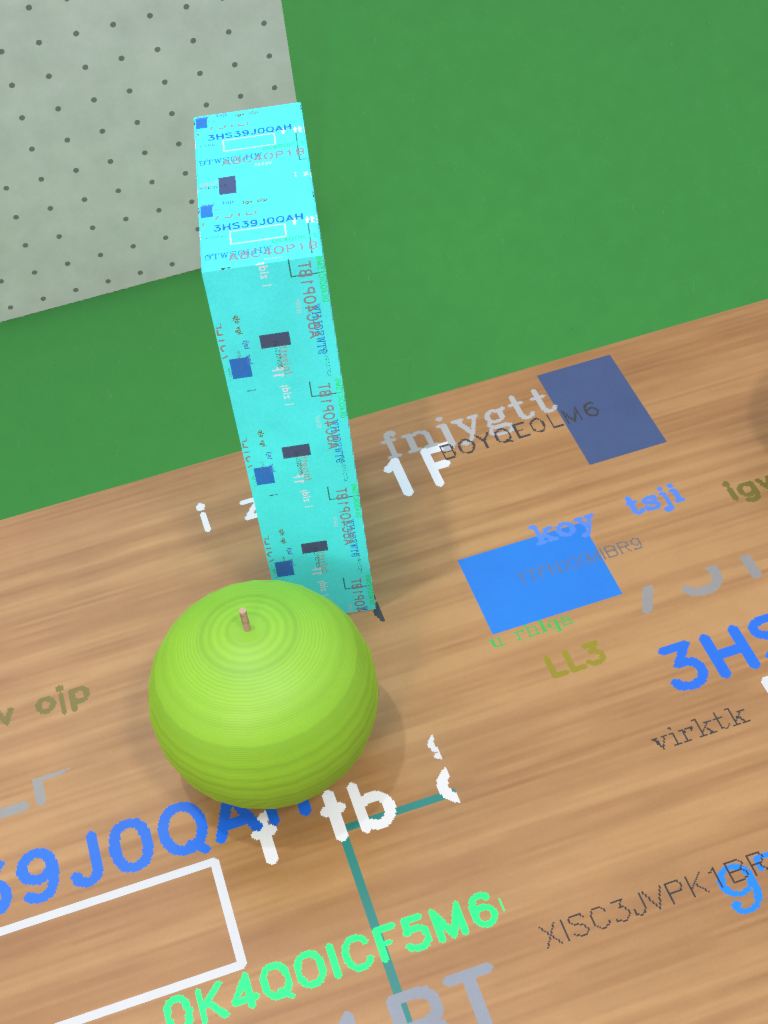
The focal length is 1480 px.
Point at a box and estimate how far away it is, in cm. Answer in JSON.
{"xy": [281, 347], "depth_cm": 49.3}
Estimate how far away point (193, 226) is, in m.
2.000
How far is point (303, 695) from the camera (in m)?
0.494
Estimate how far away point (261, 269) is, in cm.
46.8
